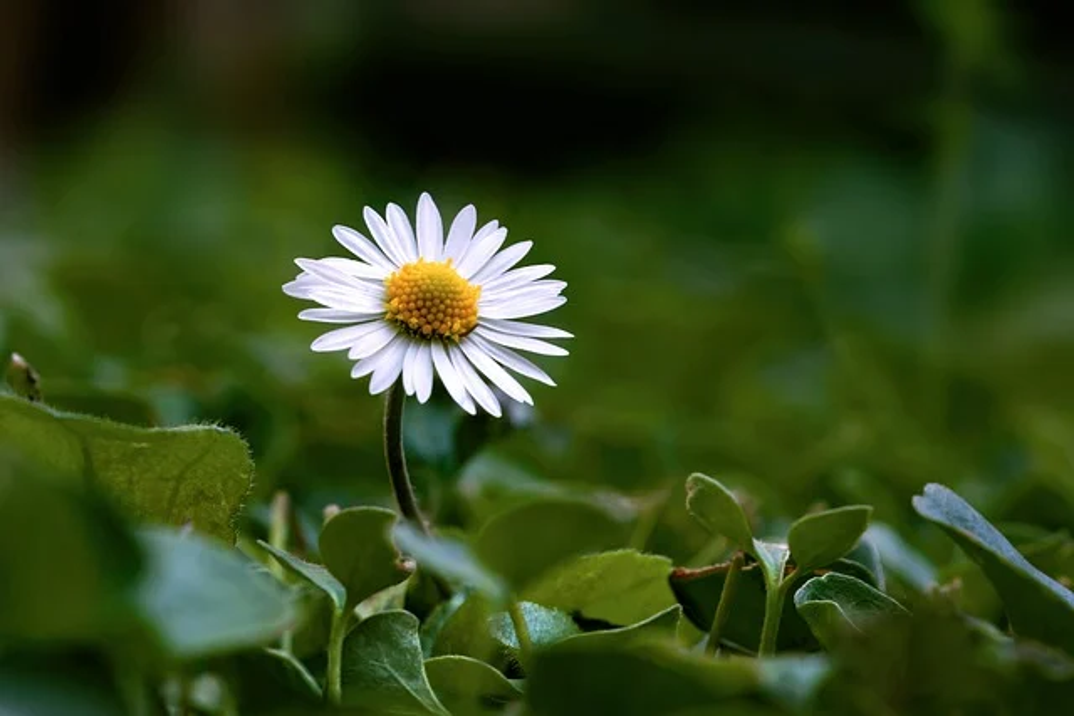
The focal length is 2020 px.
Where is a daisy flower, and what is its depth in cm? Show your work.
Position in the image: (432, 306)
Edge pixels: (297, 262), (569, 336)
Size in pixels = sqrt((569 - 297)^2 + (336 - 262)^2) = 282 px
Actual size: about 2.2 cm
Depth = focal length * actual size / size in pixels = 2020 * 2.2 / 282 = 15.8 cm
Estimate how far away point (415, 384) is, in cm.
15.3
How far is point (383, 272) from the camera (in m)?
0.161
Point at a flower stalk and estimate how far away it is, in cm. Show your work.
Position in the image: (400, 456)
Edge pixels: (390, 388), (423, 532)
Size in pixels = sqrt((423 - 390)^2 + (532 - 388)^2) = 148 px
Actual size: about 1.2 cm
Depth = focal length * actual size / size in pixels = 2020 * 1.2 / 148 = 16.4 cm
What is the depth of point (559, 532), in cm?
13.7
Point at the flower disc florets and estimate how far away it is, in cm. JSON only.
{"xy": [432, 300], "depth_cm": 15.8}
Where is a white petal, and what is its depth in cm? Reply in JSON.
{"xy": [521, 342], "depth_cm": 16.1}
